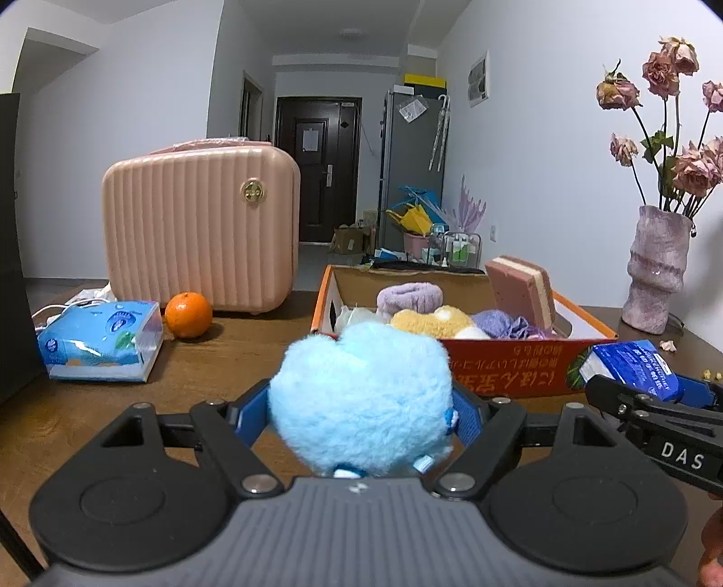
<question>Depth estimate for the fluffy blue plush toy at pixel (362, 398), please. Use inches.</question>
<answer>4.2 in</answer>
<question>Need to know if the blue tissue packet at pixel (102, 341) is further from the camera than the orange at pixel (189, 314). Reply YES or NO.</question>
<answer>NO</answer>
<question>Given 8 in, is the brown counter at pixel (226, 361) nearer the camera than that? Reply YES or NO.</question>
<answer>NO</answer>
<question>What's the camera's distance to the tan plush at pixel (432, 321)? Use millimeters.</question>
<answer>351 mm</answer>
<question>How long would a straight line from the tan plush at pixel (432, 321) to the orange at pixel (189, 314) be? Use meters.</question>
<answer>0.285 m</answer>
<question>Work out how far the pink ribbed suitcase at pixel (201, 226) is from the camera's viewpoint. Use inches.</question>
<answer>16.0 in</answer>
